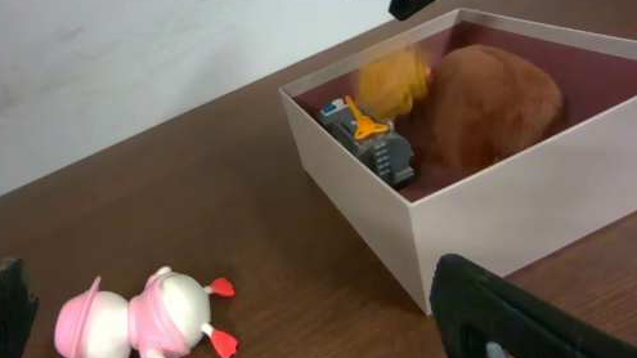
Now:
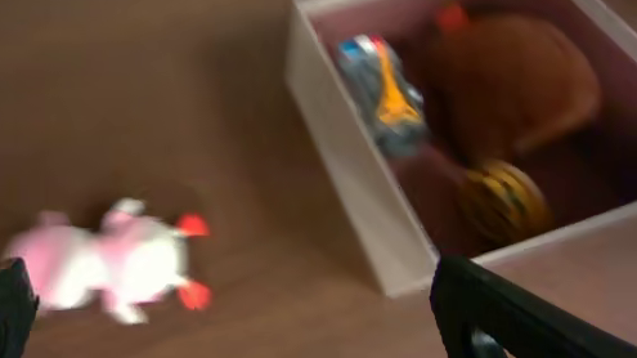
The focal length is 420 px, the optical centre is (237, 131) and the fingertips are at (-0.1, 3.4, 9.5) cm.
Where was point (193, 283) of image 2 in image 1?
[221, 332]
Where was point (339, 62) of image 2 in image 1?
[323, 121]
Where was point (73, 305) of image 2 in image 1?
out of view
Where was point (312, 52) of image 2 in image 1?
[301, 119]
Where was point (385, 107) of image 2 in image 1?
[360, 131]
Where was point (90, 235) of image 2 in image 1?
[125, 301]
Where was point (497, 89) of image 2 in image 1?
[456, 101]
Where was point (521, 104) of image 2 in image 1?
[480, 105]
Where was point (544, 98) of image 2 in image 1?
[495, 93]
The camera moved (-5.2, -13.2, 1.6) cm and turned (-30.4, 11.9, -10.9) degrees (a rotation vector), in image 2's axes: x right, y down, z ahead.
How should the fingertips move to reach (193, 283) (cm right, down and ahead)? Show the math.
In image 1: (221, 332)
Lens distortion: small
Corrected for the turn = (221, 332) rotated by (30.4, -11.9, 10.9) degrees = (121, 84)
Disparity in y = 84 − 283 = -199 px
Pixels from centre = 84 − 131 = -47 px
Depth = (focal length × move down − pixels from centre × move ahead) / disparity = (420 × (-13.2) − (-47) × 1.6) / (-199) = (-5544 − (-75.2)) / (-199) = -5468.8 / (-199) = 27.5 cm
Right of the camera = (x − centre x) × depth / focal length = (193 − 237) × 27.5 / 420 = -2.9 cm
Down from the camera = (y − centre y) × depth / focal length = (283 − 131) × 27.5 / 420 = 10.0 cm
Offset = (right, down, depth) − fingertips = (-2.9, 10.0, 27.5) − (-0.1, 3.4, 9.5) = (-2.8, 6.6, 18.0) cm
Would closing now pinch that exact spot? no
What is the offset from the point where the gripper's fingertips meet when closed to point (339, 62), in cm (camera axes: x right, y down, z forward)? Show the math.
In image 1: (323, 121)
Lens distortion: small
Corrected for the turn = (323, 121) rotated by (30.4, -11.9, 10.9) degrees = (264, -113)
Disparity in y = -113 − 62 = -175 px
Pixels from centre = -113 − 131 = -244 px
Depth = (focal length × move down − pixels from centre × move ahead) / disparity = (420 × (-13.2) − (-244) × 1.6) / (-175) = (-5544 − (-390.4)) / (-175) = -5153.6 / (-175) = 29.4 cm
Right of the camera = (x − centre x) × depth / focal length = (339 − 237) × 29.4 / 420 = 7.1 cm
Down from the camera = (y − centre y) × depth / focal length = (62 − 131) × 29.4 / 420 = -4.8 cm
Offset = (right, down, depth) − fingertips = (7.1, -4.8, 29.4) − (-0.1, 3.4, 9.5) = (7.2, -8.2, 19.9) cm
Would closing now pinch that exact spot? no
